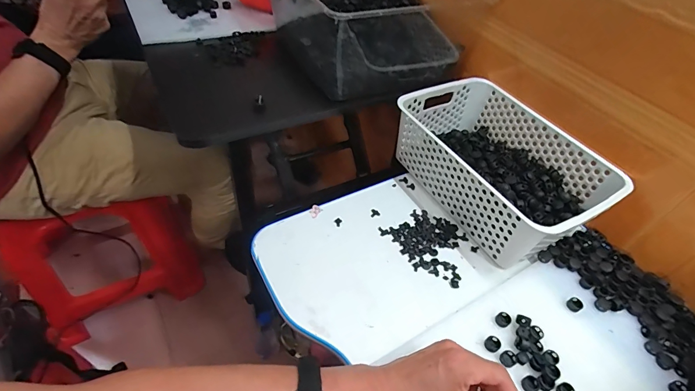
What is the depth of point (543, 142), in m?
0.535
